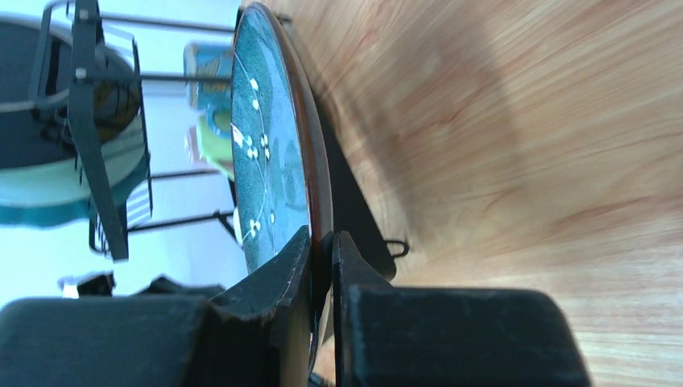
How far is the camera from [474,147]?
9.05 inches

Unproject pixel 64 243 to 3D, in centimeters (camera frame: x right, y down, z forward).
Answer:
(-62.4, 11.8, 78.0)

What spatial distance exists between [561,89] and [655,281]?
10.0 centimetres

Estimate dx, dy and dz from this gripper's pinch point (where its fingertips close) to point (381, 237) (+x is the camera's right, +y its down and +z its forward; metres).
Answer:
(0.043, 0.021, 0.146)

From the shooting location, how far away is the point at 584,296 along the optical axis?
0.178 m

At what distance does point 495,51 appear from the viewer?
20.9 cm

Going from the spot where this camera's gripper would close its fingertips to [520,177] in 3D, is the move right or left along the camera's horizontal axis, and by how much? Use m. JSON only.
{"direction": "right", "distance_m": 0.114}

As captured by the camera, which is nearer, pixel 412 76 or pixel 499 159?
pixel 499 159

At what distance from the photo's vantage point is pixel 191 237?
89.6 centimetres

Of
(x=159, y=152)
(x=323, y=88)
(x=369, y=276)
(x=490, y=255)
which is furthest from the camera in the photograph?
(x=159, y=152)

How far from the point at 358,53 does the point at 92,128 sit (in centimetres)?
26.0

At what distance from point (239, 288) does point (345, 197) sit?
0.228 meters

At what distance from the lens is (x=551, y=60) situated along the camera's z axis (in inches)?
7.12

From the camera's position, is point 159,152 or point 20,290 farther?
point 159,152

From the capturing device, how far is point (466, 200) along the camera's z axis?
24.1 cm

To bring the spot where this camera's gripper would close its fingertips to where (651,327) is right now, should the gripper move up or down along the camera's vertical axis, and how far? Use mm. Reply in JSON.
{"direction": "down", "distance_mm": 43}

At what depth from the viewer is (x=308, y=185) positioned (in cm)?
11.8

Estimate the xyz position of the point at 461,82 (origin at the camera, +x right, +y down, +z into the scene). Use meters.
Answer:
(0.084, -0.074, 0.235)

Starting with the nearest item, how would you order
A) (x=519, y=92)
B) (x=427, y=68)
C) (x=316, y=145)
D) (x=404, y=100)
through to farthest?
(x=316, y=145) < (x=519, y=92) < (x=427, y=68) < (x=404, y=100)

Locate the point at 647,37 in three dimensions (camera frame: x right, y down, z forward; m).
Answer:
(0.132, -0.065, 0.146)

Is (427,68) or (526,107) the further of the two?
(427,68)

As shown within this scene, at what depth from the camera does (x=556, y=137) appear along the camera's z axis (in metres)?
0.182

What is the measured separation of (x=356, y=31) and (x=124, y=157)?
0.978ft

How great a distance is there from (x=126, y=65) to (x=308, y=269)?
403 mm

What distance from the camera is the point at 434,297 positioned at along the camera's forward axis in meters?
0.034

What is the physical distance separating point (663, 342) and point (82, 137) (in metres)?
0.430

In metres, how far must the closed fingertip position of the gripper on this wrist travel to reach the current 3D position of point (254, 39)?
0.123
